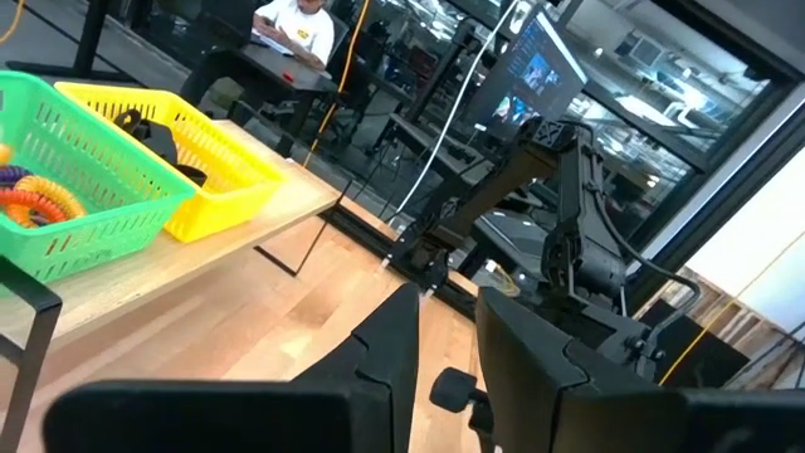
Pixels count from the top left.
1. From the jaws, how far left or right is the green tray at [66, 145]?
Left 0.264m.
2. Suppose you drive the end effector forward by 0.5m. Would you still come up short of the green tray? Yes or no?
No.
